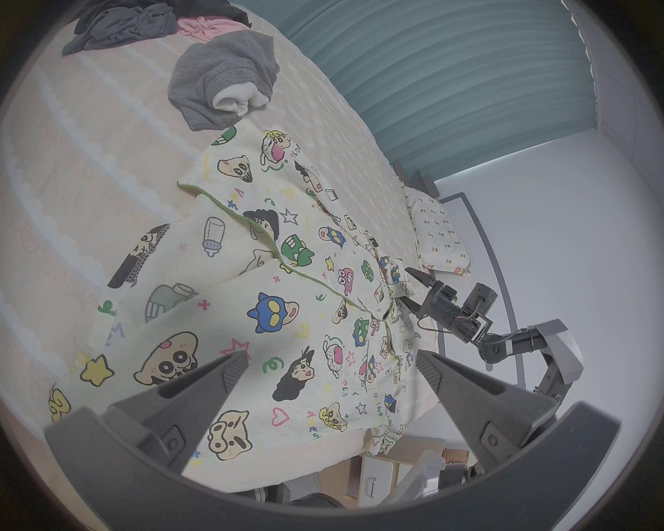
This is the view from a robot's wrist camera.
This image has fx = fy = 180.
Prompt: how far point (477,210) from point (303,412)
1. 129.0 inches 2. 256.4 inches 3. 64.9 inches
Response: 3

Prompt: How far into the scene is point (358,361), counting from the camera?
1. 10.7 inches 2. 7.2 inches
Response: 1

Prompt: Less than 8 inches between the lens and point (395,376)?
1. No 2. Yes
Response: 1

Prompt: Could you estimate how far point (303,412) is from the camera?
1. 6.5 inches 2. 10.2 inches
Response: 1

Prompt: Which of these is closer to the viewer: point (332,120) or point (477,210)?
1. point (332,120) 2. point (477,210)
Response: 1

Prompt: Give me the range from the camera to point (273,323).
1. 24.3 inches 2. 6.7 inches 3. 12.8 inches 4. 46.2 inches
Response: 2

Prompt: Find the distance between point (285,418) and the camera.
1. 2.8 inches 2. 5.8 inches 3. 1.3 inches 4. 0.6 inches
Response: 2

